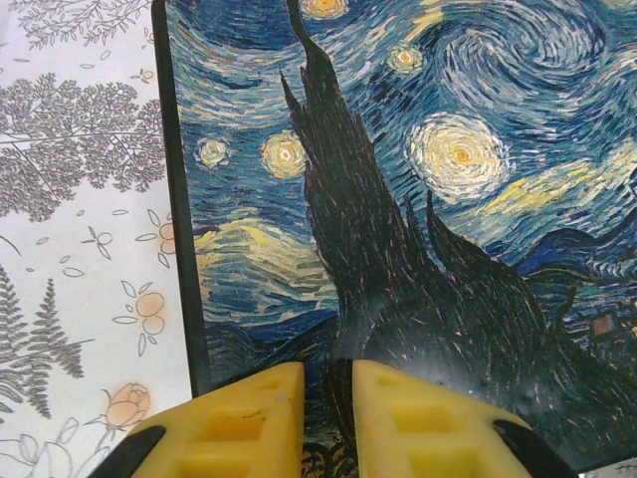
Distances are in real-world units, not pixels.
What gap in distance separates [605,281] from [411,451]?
98mm

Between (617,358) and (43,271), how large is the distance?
0.234 meters

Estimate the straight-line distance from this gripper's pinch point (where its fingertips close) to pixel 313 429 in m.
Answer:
0.015

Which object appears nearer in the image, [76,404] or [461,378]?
[461,378]

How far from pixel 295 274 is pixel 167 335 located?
0.100 meters

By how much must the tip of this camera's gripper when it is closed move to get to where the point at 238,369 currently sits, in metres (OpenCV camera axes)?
(-0.023, -0.001, 0.007)

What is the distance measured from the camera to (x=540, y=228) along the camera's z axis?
0.120 metres

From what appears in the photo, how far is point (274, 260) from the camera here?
0.111 m

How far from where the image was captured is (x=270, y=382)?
0.264 ft

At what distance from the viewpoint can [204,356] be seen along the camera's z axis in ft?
0.335

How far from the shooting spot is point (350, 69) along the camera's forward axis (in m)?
0.128

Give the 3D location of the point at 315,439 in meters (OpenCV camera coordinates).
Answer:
(-0.002, 0.051, 0.098)

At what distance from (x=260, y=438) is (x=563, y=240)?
0.356 feet

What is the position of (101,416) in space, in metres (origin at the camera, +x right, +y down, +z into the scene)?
(-0.096, 0.077, 0.166)

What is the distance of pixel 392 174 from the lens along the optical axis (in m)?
0.121

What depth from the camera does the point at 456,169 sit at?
0.401ft

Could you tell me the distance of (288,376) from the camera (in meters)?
0.082

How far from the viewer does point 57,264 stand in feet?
0.611

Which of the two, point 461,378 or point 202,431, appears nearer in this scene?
point 202,431

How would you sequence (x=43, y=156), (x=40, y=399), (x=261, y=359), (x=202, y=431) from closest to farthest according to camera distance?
(x=202, y=431) < (x=261, y=359) < (x=40, y=399) < (x=43, y=156)

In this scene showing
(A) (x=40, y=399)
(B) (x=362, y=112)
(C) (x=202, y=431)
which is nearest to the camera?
(C) (x=202, y=431)

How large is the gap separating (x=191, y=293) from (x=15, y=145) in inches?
6.83

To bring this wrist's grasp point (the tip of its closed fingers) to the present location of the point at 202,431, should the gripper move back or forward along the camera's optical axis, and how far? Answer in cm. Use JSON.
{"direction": "back", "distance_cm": 2.8}

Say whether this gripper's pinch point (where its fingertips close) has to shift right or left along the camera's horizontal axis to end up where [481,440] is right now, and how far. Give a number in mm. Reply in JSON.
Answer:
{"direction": "right", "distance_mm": 22}

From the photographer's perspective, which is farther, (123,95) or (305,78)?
(123,95)

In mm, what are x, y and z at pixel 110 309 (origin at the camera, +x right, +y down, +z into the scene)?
(-99, 33, 181)

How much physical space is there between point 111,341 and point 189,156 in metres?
0.108
